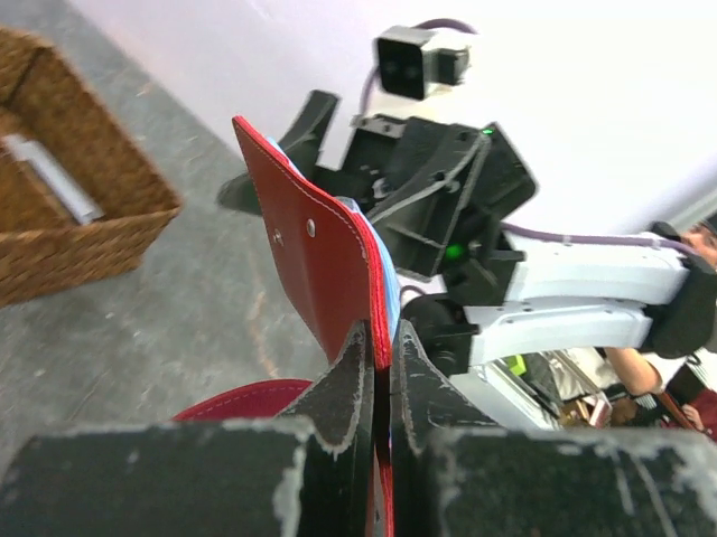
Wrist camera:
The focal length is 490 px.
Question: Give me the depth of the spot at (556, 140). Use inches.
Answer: 27.4 in

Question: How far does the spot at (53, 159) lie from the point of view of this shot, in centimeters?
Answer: 43.6 cm

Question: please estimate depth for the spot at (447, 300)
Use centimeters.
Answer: 49.3 cm

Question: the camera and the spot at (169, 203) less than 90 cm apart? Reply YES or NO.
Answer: YES

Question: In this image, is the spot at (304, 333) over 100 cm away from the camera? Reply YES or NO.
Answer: NO

